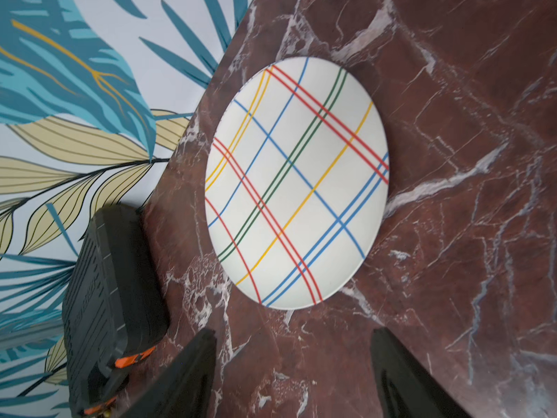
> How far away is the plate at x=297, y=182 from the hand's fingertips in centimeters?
roughly 18.2cm
